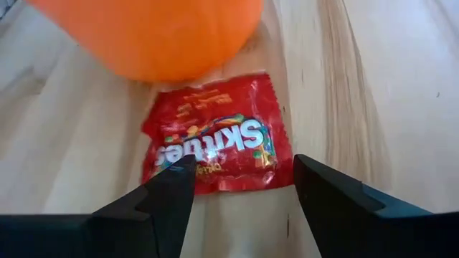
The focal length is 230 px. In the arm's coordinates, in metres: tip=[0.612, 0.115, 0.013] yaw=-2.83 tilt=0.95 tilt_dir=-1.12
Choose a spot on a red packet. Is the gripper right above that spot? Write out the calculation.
Red packet: at (215, 147)
Where the gripper would land: (250, 167)
Offset right in the picture ≈ -0.017 m
Offset up in the picture ≈ 0.011 m
Picture right, in the arm's axes = (cos(yaw), sin(yaw)) = (cos(-2.83), sin(-2.83)) = (-0.952, -0.307)
Picture up, in the arm's axes = (-sin(yaw), cos(yaw)) = (0.307, -0.952)
Move = offset right × picture right + offset up × picture up = -0.017 × (-0.952, -0.307) + 0.011 × (0.307, -0.952) = (0.020, -0.005) m
Goal = tip + move = (0.612, 0.115) + (0.020, -0.005) = (0.632, 0.110) m
Distance to move = √(0.020² + (-0.005)²) = 0.021 m
Lined up (within 0.02 m)? 0.021 ≥ 0.02, so no
